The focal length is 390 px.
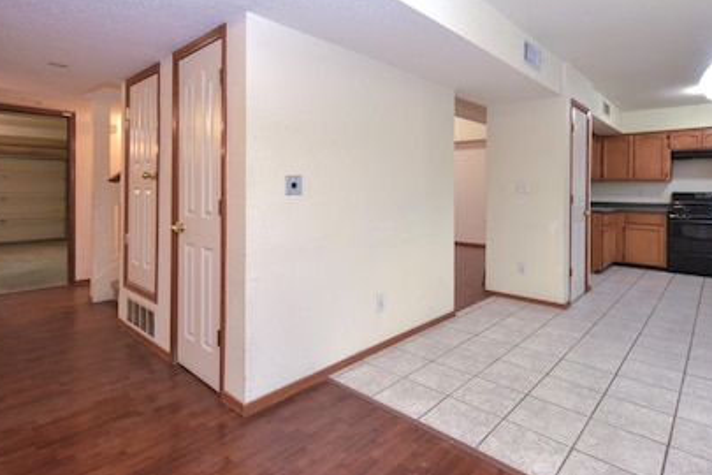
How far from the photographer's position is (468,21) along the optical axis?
2.28 metres

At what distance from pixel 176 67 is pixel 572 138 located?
12.7 ft

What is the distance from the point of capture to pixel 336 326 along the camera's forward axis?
278 cm

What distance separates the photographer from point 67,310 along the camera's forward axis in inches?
166

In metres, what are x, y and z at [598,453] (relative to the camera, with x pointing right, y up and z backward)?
(1.17, -1.01, -1.98)

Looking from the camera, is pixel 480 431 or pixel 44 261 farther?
pixel 44 261

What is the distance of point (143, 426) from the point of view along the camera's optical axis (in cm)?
226

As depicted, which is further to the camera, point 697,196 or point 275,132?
point 697,196

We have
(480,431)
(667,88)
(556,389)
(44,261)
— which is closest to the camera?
(480,431)

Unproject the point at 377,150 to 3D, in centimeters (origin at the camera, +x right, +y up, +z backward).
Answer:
(17, 69, -291)

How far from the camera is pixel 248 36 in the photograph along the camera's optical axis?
2046 millimetres

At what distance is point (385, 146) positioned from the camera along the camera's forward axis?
2.98m

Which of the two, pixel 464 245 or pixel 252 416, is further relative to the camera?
pixel 464 245

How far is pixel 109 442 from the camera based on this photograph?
213 cm

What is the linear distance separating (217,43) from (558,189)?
3.47m

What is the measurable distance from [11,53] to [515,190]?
4613 millimetres

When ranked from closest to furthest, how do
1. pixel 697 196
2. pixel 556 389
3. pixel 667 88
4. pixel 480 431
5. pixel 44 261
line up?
pixel 480 431 → pixel 556 389 → pixel 667 88 → pixel 697 196 → pixel 44 261

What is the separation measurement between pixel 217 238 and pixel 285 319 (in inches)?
25.5

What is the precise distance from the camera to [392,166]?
306 centimetres

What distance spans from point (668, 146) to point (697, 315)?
10.7ft

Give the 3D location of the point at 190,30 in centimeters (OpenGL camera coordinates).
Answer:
(-102, 130, -230)

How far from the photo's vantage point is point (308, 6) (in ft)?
6.24

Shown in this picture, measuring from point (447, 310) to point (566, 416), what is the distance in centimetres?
160
